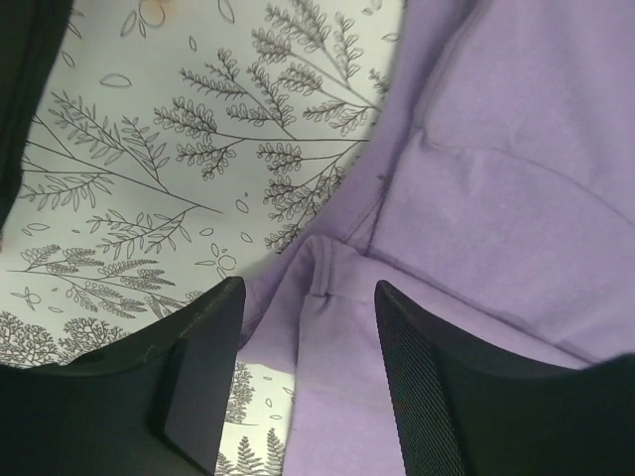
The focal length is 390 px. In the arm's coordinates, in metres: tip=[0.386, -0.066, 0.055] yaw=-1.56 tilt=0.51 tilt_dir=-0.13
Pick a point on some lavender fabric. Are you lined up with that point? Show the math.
Lavender fabric: pixel (499, 225)
Spot straight below the gripper: (301, 251)
Offset right in the picture ≈ 0.093 m
Offset up in the picture ≈ 0.012 m
Picture right, in the arm's axes = (cos(yaw), sin(yaw)) = (cos(-1.56), sin(-1.56)) = (0.011, -1.000)
Picture up, in the arm's axes = (-sin(yaw), cos(yaw)) = (1.000, 0.011)
Move = offset right · picture right + offset up · picture up = 0.093 · (0.011, -1.000) + 0.012 · (1.000, 0.011) = (0.013, -0.093) m
New position = tip + move = (0.386, -0.066) + (0.013, -0.093) = (0.399, -0.159) m
Length of the move = √(0.013² + (-0.093)²) = 0.094 m
Lined up (within 0.02 m)? 0.094 ≥ 0.02, so no
